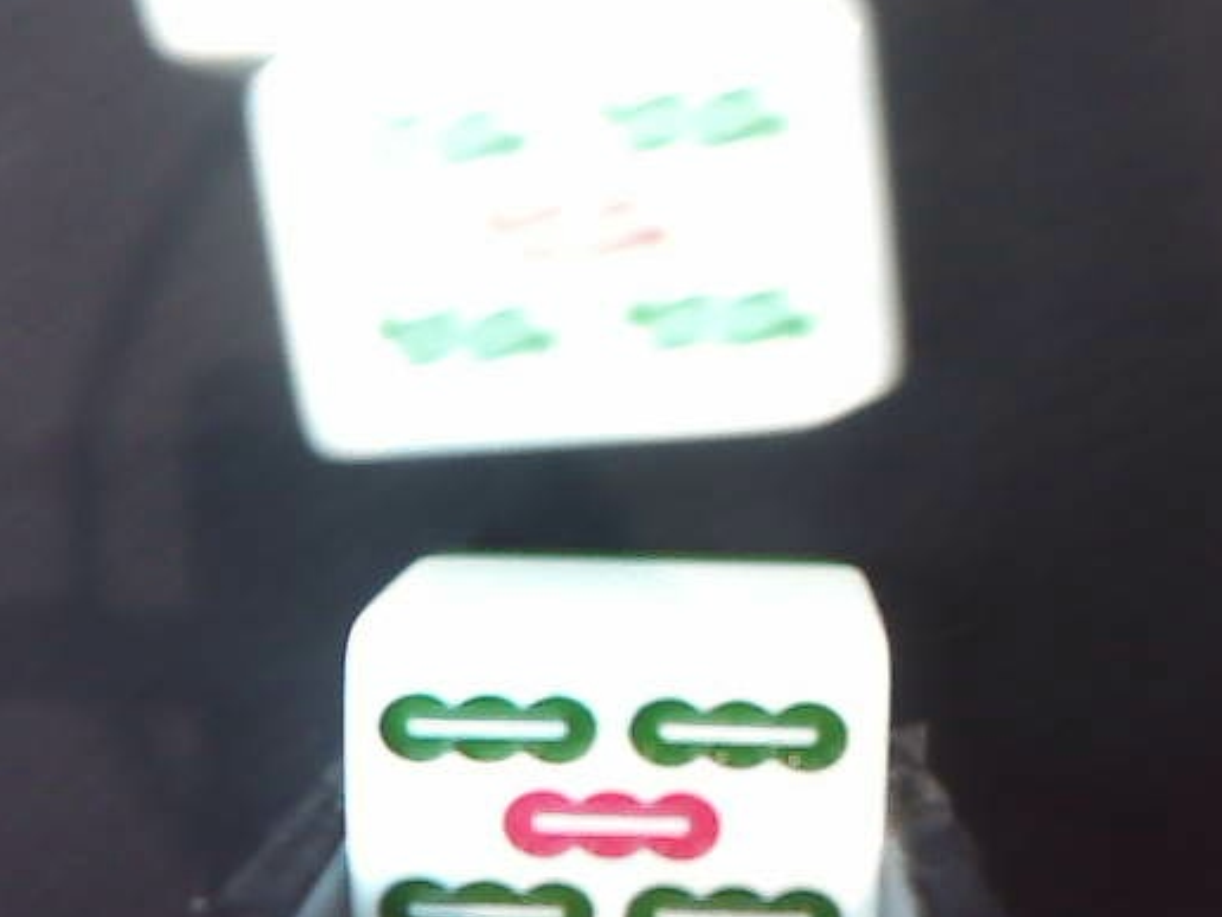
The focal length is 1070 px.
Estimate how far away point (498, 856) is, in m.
0.087
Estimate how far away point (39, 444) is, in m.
0.110
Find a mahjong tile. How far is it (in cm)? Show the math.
Position in the image: (616, 752)
Opposite edges: (344, 740), (889, 740)
Size in pixels = 889 - 344 = 545 px
True size ≈ 4.4 cm
Depth = focal length * true size / size in pixels = 1070 * 4.4 / 545 = 8.6 cm
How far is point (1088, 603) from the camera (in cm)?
10.3
